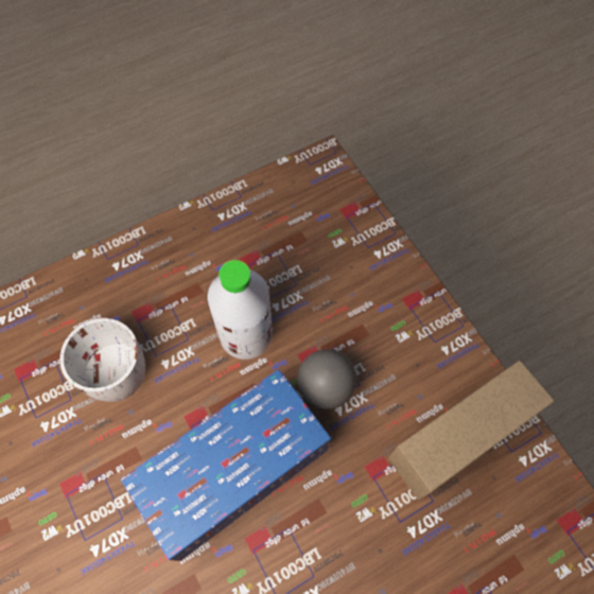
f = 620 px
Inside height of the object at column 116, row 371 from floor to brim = 2.5 inches
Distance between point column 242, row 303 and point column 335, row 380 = 5.3 inches
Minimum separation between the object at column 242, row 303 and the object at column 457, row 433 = 7.4 inches
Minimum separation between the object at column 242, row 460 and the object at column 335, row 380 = 0.4 inches
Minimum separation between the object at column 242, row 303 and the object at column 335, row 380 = 2.0 inches
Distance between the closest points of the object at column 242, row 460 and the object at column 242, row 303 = 1.8 inches
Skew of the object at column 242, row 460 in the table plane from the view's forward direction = 53°
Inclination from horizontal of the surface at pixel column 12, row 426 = 0°
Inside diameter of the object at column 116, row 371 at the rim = 3.0 inches
